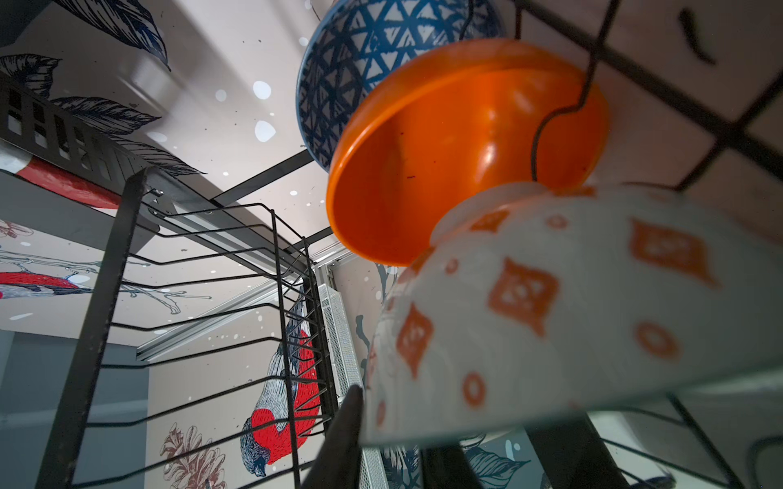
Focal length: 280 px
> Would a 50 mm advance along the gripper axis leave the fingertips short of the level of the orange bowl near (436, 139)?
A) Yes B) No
A)
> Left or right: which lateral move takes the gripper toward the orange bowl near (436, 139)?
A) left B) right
B)
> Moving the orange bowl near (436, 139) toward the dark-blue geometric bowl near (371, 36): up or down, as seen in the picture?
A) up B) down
A)
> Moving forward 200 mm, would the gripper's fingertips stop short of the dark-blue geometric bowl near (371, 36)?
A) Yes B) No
B)
